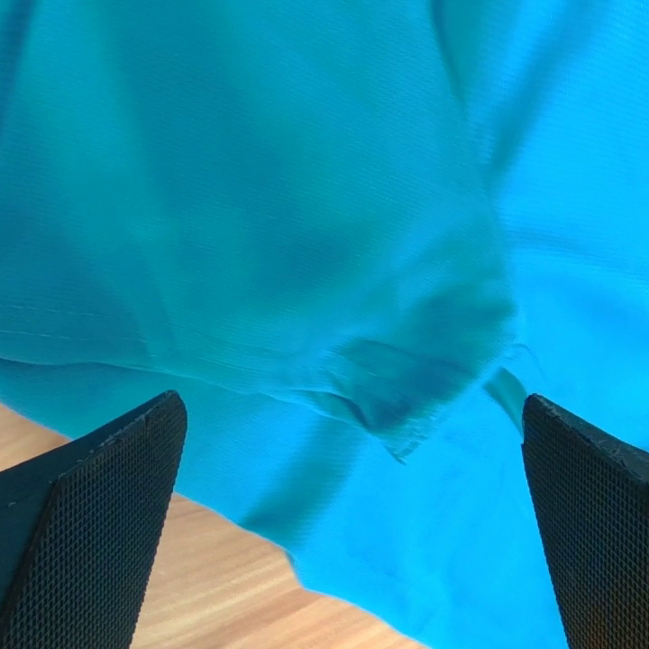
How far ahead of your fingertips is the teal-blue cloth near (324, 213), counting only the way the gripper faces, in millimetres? about 54 mm
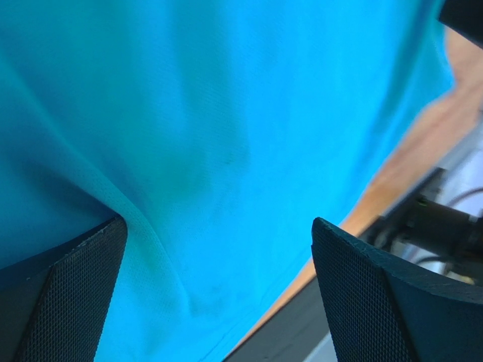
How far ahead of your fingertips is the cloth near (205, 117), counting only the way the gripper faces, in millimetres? about 49 mm
